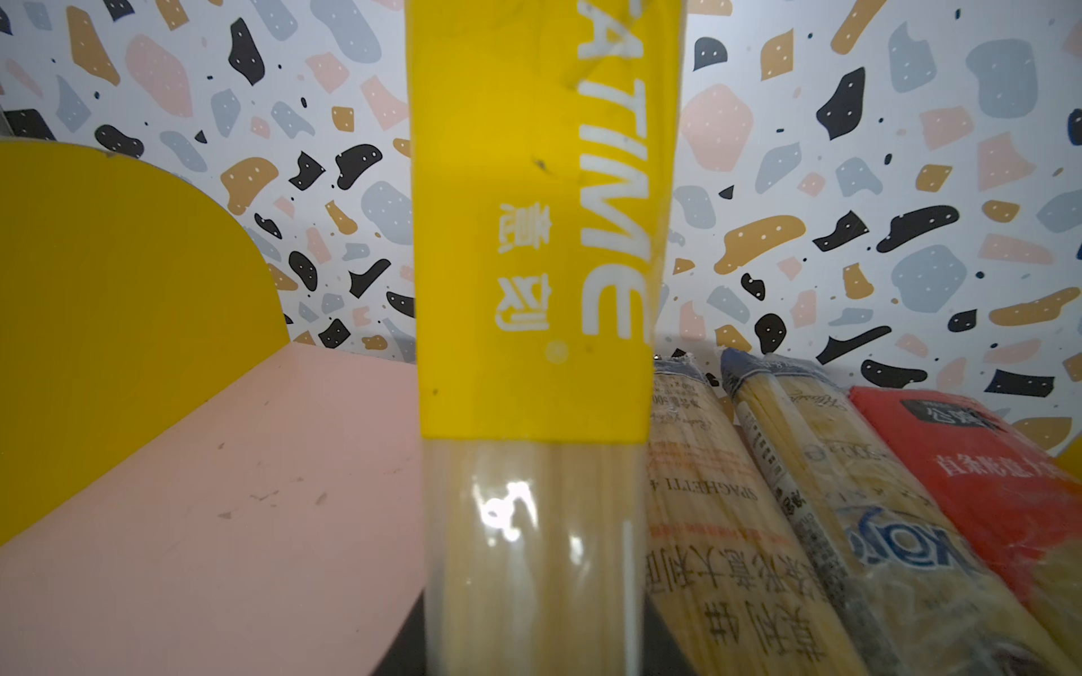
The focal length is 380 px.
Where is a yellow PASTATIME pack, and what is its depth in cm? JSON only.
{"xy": [546, 83], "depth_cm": 6.9}
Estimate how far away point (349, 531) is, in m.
0.17
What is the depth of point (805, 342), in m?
0.38
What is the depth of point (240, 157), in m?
0.38
